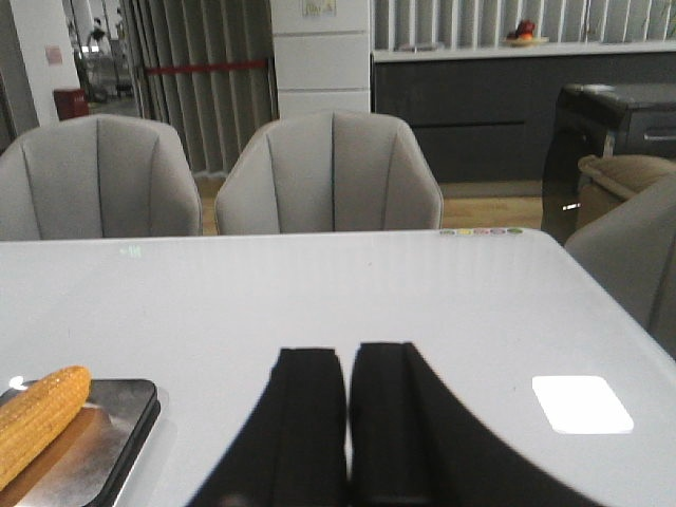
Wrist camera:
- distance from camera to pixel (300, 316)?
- 64.2 centimetres
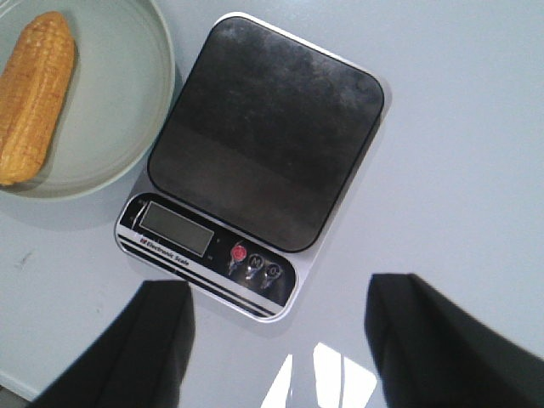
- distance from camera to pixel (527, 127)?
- 33.1 centimetres
